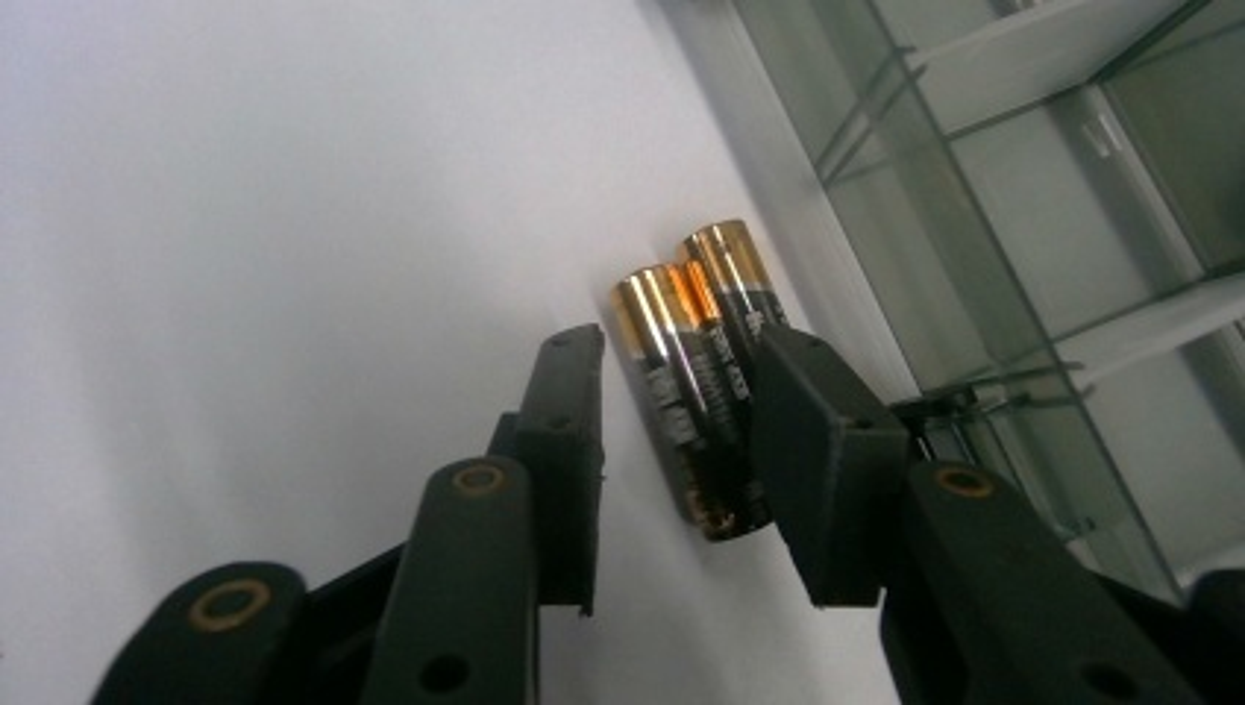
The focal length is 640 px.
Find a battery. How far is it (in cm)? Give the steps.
Location: (656, 295)
Endpoints: (643, 272), (742, 533)
Size in pixels = √((742 - 643)² + (533 - 272)²) = 279 px
Real size ≈ 4.7 cm
Depth = focal length · real size / size in pixels = 640 · 4.7 / 279 = 10.8 cm
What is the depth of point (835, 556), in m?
0.073
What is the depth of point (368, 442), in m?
0.121
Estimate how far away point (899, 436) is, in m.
0.068
